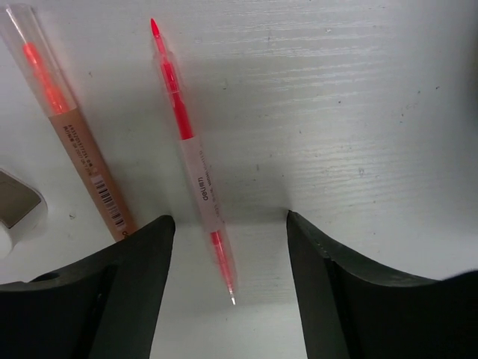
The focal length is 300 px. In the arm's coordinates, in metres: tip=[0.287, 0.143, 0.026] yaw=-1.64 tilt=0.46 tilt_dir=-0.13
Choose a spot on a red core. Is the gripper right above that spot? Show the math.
Red core: pixel (196, 164)
Spot straight below the gripper: (230, 217)
Gap right in the image ≈ -0.015 m
Gap up in the image ≈ 0.030 m
Image right, in the arm's axes = (cos(yaw), sin(yaw)) = (cos(-1.64), sin(-1.64)) = (-0.069, -0.998)
Image up, in the arm's axes = (-sin(yaw), cos(yaw)) = (0.998, -0.069)
Move = gap right * image right + gap up * image up = -0.015 * (-0.069, -0.998) + 0.030 * (0.998, -0.069) = (0.031, 0.013) m
Target = tip + move = (0.287, 0.143) + (0.031, 0.013) = (0.318, 0.156) m
Distance to move = sqrt(0.031^2 + 0.013^2) = 0.034 m
Lined up (within 0.02 m)? 0.034 >= 0.02, so no
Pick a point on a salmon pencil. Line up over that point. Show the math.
Salmon pencil: pixel (82, 142)
Spot straight below the gripper: (230, 217)
Gap right in the image ≈ -0.061 m
Gap up in the image ≈ 0.044 m
Image right, in the arm's axes = (cos(yaw), sin(yaw)) = (cos(-1.64), sin(-1.64)) = (-0.069, -0.998)
Image up, in the arm's axes = (-sin(yaw), cos(yaw)) = (0.998, -0.069)
Move = gap right * image right + gap up * image up = -0.061 * (-0.069, -0.998) + 0.044 * (0.998, -0.069) = (0.048, 0.058) m
Target = tip + move = (0.287, 0.143) + (0.048, 0.058) = (0.335, 0.201) m
Distance to move = sqrt(0.048^2 + 0.058^2) = 0.075 m
Lined up before moving (within 0.02 m)? 0.075 >= 0.02, so no
